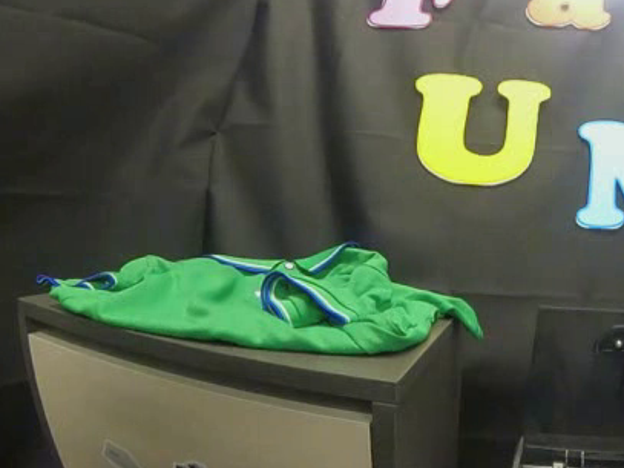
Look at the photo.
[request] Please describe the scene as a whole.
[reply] A crumpled green garment rests on a cabinet with a dark top and a lighter, curved front. Behind it hangs a dark, creased cloth, on which large colourful letters, including a yellow letter U, are displayed towards the right. Part of another dark object is visible in the lower right corner.
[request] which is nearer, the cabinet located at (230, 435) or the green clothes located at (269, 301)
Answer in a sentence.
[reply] Weighing the cabinet located at (230, 435) against the green clothes located at (269, 301) for camera distance, the nearer is the cabinet.
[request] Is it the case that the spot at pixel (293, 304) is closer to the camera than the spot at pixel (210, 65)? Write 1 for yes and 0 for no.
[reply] 1
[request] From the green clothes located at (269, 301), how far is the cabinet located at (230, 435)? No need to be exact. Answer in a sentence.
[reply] The 3D distance between the green clothes located at (269, 301) and the cabinet located at (230, 435) comes to 5 in.
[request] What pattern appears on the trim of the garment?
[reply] Blue and white stripes
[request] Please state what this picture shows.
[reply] The picture shows a green garment with striped trim lying on top of a cabinet, in front of a black fabric backdrop decorated with colourful letters.
